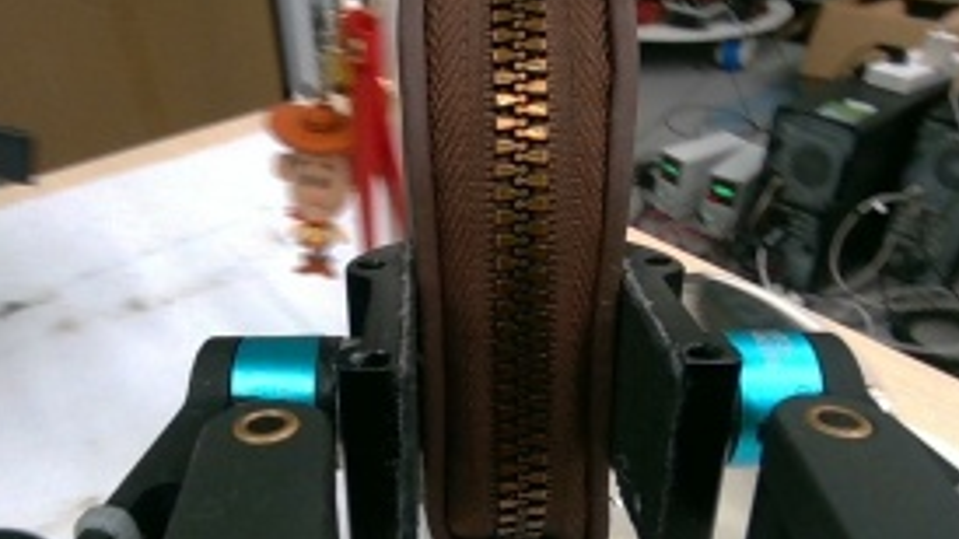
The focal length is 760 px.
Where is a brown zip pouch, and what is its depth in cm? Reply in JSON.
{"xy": [516, 43], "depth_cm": 9.4}
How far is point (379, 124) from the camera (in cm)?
25.8
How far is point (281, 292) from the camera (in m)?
0.437
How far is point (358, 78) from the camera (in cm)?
25.8
